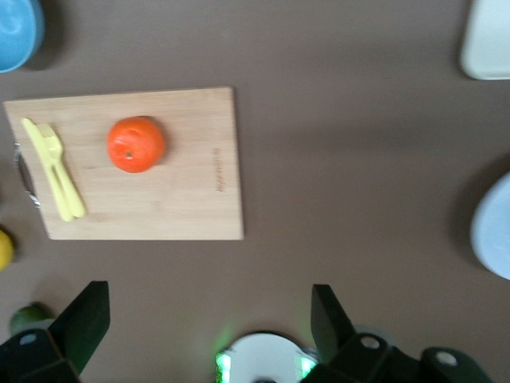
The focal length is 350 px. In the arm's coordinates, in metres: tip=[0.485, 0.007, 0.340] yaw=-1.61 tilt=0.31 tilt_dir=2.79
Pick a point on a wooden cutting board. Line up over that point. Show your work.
Wooden cutting board: pixel (185, 195)
Where the gripper would land: (248, 124)
Offset right in the image ≈ -0.096 m
Offset up in the image ≈ -0.109 m
Image right, in the arm's axes = (cos(yaw), sin(yaw)) = (cos(-1.61), sin(-1.61)) = (-0.039, -0.999)
Image up, in the arm's axes = (-sin(yaw), cos(yaw)) = (0.999, -0.039)
Move = offset right × image right + offset up × image up = -0.096 × (-0.039, -0.999) + (-0.109) × (0.999, -0.039) = (-0.105, 0.100) m
Goal = tip + move = (0.485, 0.007) + (-0.105, 0.100) = (0.380, 0.107) m
Distance to move = √((-0.105)² + 0.100²) = 0.145 m
Lined up already (within 0.02 m)? 0.145 ≥ 0.02, so no
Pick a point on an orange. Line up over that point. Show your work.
Orange: pixel (136, 144)
Where the gripper would land: (248, 124)
Offset right in the image ≈ -0.140 m
Offset up in the image ≈ -0.009 m
Image right, in the arm's axes = (cos(yaw), sin(yaw)) = (cos(-1.61), sin(-1.61)) = (-0.039, -0.999)
Image up, in the arm's axes = (-sin(yaw), cos(yaw)) = (0.999, -0.039)
Move = offset right × image right + offset up × image up = -0.140 × (-0.039, -0.999) + (-0.009) × (0.999, -0.039) = (-0.004, 0.140) m
Goal = tip + move = (0.485, 0.007) + (-0.004, 0.140) = (0.481, 0.147) m
Distance to move = √((-0.004)² + 0.140²) = 0.140 m
Lined up already (within 0.02 m)? 0.140 ≥ 0.02, so no
